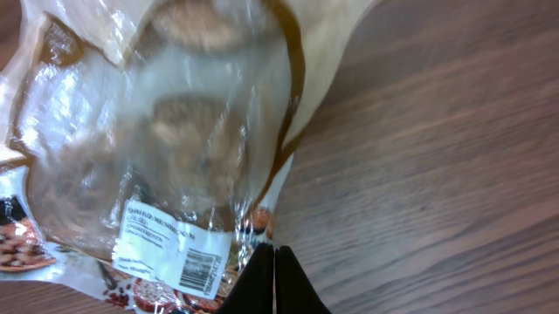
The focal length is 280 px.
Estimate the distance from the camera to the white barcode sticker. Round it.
0.14 m
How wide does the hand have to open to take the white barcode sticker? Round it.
0.03 m
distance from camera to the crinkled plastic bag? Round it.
0.13 m
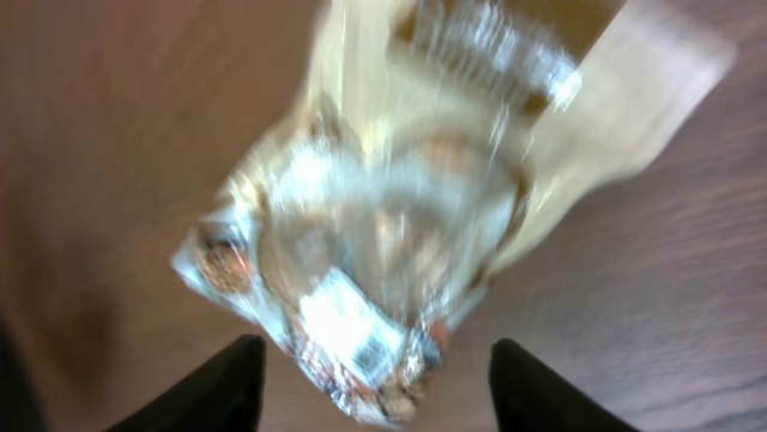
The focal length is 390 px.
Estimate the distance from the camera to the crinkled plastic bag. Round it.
0.17 m
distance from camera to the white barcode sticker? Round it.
0.19 m
